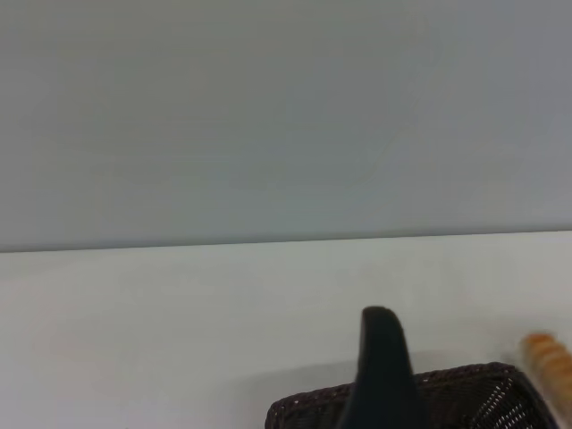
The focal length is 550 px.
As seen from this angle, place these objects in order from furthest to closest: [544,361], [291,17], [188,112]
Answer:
[544,361] → [188,112] → [291,17]

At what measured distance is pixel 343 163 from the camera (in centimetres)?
71.0

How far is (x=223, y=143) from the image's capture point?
64.7cm

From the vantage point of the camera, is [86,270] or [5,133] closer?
[5,133]

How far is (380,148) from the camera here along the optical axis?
701mm

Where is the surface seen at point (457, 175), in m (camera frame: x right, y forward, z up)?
(0.231, 0.770, 0.064)

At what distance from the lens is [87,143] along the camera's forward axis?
61.2cm

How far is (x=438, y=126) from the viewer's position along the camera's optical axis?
0.689 m

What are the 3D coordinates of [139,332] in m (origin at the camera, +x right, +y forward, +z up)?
(-0.181, 0.656, -0.133)

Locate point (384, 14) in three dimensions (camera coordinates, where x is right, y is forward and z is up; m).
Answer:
(0.093, 0.553, 0.207)

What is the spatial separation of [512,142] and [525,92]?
8.5cm

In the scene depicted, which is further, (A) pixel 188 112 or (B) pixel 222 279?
(B) pixel 222 279

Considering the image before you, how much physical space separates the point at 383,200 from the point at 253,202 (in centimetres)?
19.1

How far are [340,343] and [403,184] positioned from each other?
0.779 ft

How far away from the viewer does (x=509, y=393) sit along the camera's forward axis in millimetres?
594

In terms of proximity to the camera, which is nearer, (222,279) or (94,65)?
(94,65)

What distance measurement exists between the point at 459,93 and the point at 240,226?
0.337 meters

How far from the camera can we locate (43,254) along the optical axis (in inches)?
28.01

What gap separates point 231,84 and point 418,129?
0.810 ft

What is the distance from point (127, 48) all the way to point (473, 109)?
0.409 m

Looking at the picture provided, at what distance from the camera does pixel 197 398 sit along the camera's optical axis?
615 mm

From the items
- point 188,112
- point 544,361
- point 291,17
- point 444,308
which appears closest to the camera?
point 291,17

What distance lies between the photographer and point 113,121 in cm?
59.6
